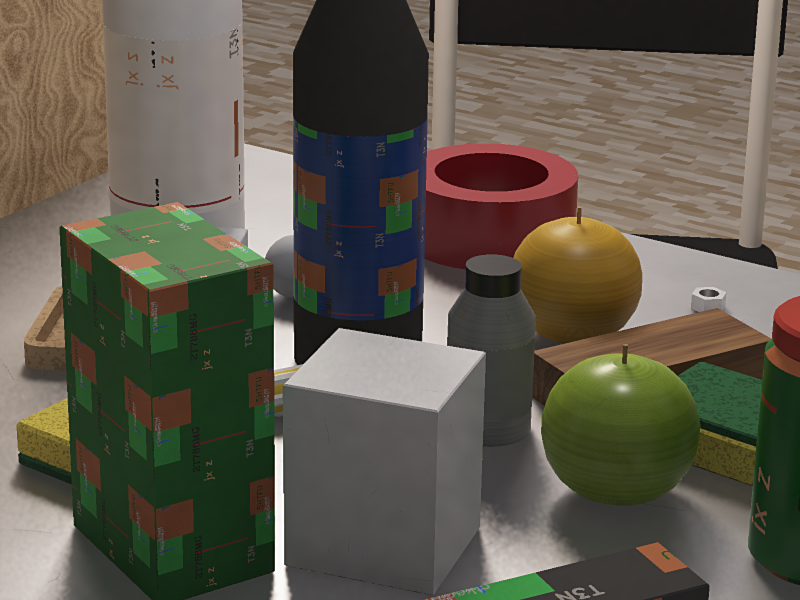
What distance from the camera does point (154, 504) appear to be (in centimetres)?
101.6

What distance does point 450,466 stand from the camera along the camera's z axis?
1.045 metres

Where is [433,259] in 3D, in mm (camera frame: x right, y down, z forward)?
(22, -26, 1439)

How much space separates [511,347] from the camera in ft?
3.855

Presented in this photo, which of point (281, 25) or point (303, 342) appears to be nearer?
point (303, 342)

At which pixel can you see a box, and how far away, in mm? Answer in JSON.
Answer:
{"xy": [170, 398], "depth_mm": 999}

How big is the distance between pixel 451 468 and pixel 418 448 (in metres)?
0.031

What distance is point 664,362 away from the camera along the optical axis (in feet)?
4.047

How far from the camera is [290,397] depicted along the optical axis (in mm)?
1037

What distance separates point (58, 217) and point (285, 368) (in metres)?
0.337

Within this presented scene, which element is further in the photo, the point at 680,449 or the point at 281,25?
the point at 281,25

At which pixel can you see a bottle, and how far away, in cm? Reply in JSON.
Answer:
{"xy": [504, 340], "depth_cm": 117.2}

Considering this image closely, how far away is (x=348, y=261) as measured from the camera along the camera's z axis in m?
1.237

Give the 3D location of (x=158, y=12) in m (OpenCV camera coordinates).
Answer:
(-0.148, -0.176, 1.347)

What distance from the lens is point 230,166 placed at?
4.619ft

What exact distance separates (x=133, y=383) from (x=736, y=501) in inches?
13.11

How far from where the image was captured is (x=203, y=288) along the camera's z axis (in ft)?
3.242

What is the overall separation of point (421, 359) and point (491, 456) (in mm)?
140

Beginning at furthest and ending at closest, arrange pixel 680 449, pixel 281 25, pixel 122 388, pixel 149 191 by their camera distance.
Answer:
pixel 281 25 > pixel 149 191 > pixel 680 449 > pixel 122 388
